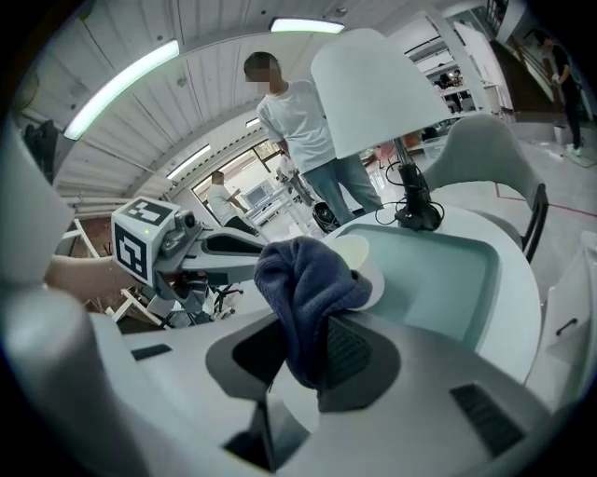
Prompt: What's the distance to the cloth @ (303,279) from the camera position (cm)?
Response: 9.0 cm.

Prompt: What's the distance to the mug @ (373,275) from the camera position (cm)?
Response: 16.8 cm.

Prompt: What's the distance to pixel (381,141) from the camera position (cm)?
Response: 13.5 cm.

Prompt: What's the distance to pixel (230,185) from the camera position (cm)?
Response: 380.0 cm.

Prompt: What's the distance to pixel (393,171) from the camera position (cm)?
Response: 229.0 cm.

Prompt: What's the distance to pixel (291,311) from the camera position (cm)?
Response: 8.6 cm.

